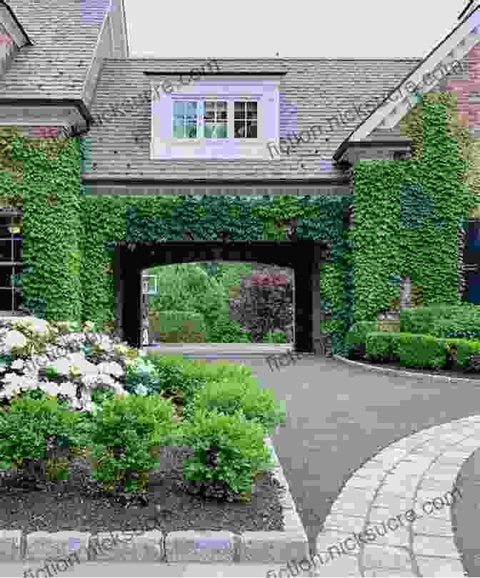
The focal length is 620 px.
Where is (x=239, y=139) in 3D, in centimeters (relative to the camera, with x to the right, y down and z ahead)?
(-1, -420, 1758)

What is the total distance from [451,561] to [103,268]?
13.8m

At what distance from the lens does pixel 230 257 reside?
21328 mm

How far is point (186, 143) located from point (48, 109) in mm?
3946

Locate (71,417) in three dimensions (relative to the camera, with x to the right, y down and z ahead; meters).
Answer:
(-1.27, 0.97, 4.73)

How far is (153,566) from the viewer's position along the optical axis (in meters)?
3.79

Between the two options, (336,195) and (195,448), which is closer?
(195,448)

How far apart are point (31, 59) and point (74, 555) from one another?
15.9m

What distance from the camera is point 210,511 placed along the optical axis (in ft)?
14.1

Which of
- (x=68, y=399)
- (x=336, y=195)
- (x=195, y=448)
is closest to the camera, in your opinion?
(x=195, y=448)

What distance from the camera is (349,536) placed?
4.21 meters

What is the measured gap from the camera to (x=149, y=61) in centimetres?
2081

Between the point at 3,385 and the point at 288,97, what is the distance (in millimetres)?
15140

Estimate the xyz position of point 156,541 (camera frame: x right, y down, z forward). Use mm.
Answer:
(-514, 1561, 3857)

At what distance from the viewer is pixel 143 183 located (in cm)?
1666

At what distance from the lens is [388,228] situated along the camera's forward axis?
16.1m

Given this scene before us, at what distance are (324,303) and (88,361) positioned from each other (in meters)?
10.6

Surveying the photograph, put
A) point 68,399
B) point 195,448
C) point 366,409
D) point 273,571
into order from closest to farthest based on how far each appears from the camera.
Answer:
point 273,571
point 195,448
point 68,399
point 366,409

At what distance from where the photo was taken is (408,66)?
20.6 m

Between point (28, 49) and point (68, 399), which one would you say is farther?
point (28, 49)

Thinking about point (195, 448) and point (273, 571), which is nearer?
point (273, 571)

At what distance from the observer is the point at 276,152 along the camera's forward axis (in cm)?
1756

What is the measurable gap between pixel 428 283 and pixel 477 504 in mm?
11678
